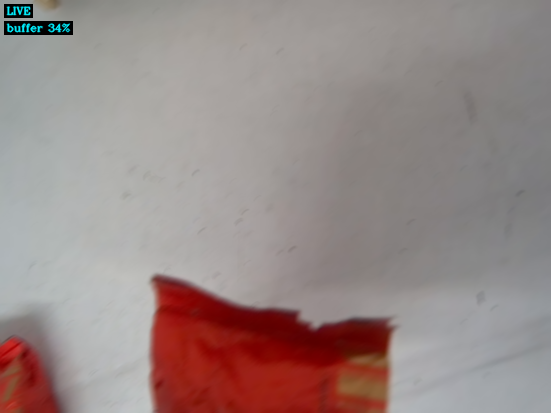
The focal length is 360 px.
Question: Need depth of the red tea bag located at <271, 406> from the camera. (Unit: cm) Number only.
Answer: 6.7

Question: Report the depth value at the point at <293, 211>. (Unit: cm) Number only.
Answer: 18.9

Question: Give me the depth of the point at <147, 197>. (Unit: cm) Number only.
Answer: 19.8

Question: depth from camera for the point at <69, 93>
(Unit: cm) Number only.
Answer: 21.0

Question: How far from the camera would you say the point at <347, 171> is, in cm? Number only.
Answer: 18.9

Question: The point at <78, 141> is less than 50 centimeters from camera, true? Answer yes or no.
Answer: yes

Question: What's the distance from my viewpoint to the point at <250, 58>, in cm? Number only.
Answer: 20.1

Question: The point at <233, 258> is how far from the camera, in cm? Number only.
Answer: 18.9

